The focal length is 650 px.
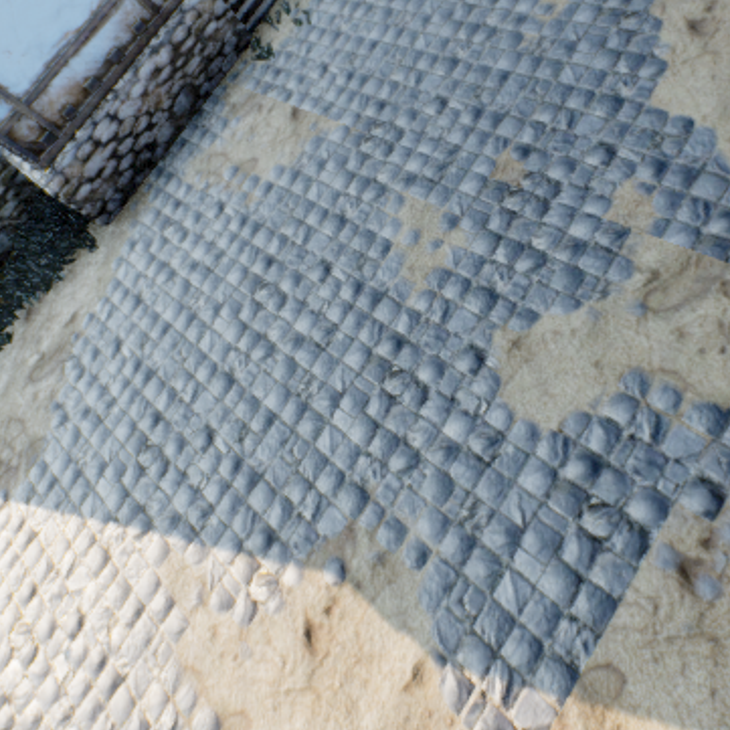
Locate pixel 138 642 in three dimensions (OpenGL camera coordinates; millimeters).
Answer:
(-1945, -2326, -6279)

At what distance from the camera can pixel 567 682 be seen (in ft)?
14.7

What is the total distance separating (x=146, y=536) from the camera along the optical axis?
261 inches

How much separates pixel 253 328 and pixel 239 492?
5.36ft

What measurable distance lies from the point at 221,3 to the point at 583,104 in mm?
5272

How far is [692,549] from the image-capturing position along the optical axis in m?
4.32

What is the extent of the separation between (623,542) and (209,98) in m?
7.58

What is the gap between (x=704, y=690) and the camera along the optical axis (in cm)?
410

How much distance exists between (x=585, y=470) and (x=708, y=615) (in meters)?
1.12

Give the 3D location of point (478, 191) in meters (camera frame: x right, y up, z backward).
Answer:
(1.11, 1.71, -6.01)

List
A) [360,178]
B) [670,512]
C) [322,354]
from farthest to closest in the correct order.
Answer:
1. [360,178]
2. [322,354]
3. [670,512]

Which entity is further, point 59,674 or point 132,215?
point 132,215

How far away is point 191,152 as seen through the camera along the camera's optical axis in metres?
8.47

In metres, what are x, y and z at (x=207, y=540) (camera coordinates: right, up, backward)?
(-1.39, -1.50, -6.26)

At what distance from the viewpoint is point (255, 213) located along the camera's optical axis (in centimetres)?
744

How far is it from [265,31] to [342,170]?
129 inches

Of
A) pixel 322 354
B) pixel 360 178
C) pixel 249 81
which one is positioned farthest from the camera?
pixel 249 81

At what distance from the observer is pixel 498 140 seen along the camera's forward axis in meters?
6.08

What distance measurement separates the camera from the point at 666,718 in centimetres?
417

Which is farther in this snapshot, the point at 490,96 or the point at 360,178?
the point at 360,178

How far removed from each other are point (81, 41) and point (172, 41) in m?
1.08

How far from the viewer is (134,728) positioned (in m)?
6.02
